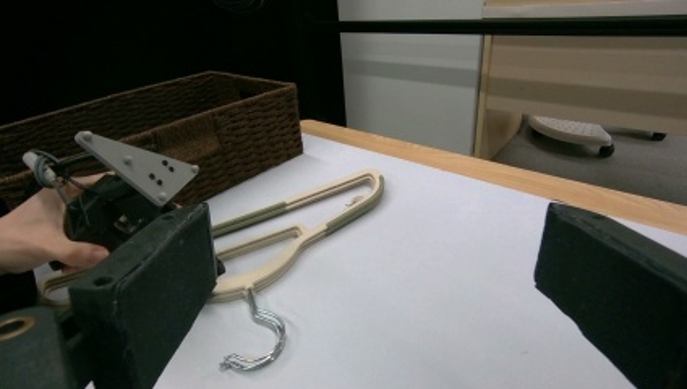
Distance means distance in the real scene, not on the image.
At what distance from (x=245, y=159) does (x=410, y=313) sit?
13.36 inches

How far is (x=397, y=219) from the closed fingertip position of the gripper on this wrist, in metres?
0.314

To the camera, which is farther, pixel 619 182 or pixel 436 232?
pixel 619 182

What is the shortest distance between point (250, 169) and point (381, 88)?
1.288 m

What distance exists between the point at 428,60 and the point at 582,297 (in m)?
1.569

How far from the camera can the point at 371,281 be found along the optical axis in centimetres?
34.1

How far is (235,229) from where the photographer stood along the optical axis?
43.9 centimetres

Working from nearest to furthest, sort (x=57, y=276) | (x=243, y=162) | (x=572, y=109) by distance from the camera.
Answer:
(x=57, y=276) → (x=243, y=162) → (x=572, y=109)

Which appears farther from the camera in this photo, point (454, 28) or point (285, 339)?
point (454, 28)

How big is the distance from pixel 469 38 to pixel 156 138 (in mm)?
1306

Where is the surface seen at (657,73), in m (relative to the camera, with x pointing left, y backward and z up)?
(-0.967, -1.078, 0.371)

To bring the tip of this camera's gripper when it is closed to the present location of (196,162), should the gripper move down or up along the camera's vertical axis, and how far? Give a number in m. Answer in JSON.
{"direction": "up", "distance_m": 0.049}

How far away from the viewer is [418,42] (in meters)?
1.488

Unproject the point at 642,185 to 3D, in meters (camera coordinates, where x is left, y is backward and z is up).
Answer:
(-1.211, -1.413, 0.035)

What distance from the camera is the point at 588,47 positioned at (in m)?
1.161

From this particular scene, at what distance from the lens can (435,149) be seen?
605 mm

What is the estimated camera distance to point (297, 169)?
560 millimetres

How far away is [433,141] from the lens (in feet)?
5.492

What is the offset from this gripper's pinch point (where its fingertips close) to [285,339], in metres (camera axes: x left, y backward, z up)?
(0.057, -0.183, -0.116)

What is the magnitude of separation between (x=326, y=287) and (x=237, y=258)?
0.114 metres

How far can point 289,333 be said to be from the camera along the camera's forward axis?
0.302 m

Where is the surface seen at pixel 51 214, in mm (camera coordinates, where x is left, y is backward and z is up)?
(243, -291, -17)

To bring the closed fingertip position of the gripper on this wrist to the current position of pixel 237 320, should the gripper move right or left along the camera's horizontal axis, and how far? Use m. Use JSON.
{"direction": "left", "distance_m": 0.105}

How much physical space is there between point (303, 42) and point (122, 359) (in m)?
1.534

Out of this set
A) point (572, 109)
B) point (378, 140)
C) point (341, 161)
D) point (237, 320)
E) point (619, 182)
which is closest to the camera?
point (237, 320)

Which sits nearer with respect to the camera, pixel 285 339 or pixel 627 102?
pixel 285 339

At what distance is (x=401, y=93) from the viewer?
5.401 feet
